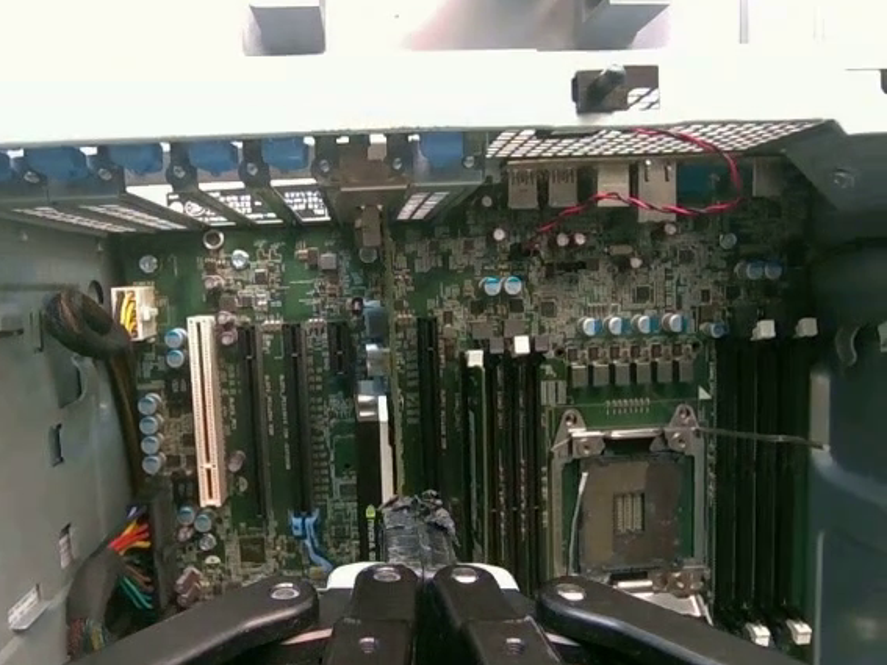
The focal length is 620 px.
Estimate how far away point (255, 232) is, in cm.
28.1
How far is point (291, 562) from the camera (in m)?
0.295
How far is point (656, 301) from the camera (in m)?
0.292
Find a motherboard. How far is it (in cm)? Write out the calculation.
Location: (509, 362)
Edges: (139, 389), (736, 384)
Size in the image = sqrt((736 - 139)^2 + (389 - 384)^2) = 597 px
Actual size ≈ 28.4 cm
Depth = focal length * actual size / size in the image = 620 * 28.4 / 597 = 29.5 cm
